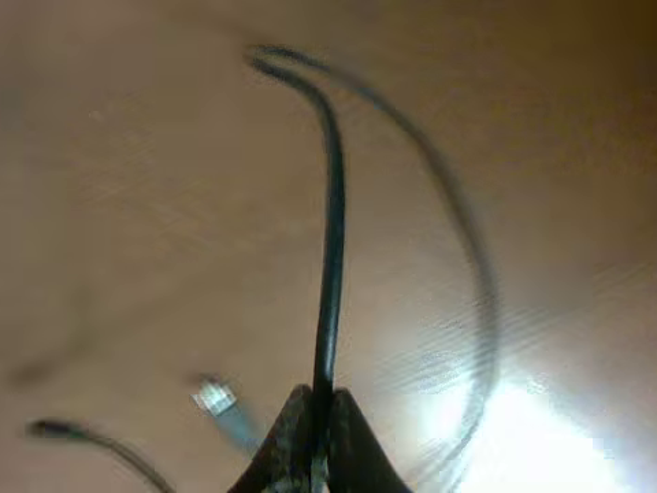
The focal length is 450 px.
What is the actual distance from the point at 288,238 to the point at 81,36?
15.5 cm

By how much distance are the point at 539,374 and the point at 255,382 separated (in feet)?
0.618

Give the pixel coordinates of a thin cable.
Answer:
[330, 234]

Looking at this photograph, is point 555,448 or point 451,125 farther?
point 555,448

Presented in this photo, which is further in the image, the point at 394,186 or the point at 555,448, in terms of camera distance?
the point at 555,448

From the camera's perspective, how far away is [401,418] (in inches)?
11.09

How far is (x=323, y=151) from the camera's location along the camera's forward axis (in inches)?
10.25

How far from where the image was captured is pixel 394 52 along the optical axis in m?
0.264

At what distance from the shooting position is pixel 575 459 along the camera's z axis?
30.8cm

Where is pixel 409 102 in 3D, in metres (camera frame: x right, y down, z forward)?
(0.049, -0.087, 0.267)

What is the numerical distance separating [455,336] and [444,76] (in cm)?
16.2

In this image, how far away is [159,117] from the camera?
243mm

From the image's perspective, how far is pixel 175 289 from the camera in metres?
0.251

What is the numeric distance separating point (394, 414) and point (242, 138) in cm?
19.2

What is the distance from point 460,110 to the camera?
0.273 meters

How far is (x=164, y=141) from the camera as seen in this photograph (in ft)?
0.803

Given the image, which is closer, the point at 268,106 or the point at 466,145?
the point at 268,106

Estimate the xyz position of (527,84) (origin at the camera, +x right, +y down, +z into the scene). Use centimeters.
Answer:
(12.6, -10.3, 28.0)
